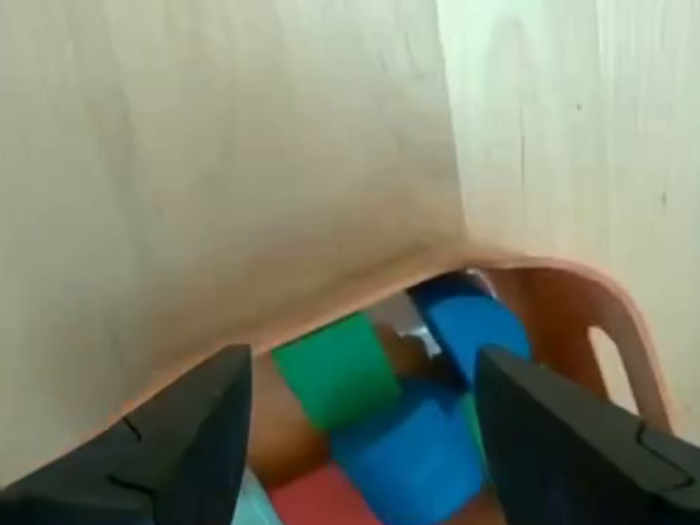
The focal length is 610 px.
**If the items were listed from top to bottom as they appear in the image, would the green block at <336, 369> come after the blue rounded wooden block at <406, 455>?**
no

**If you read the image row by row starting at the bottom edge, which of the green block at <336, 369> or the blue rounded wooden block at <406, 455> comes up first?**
the blue rounded wooden block

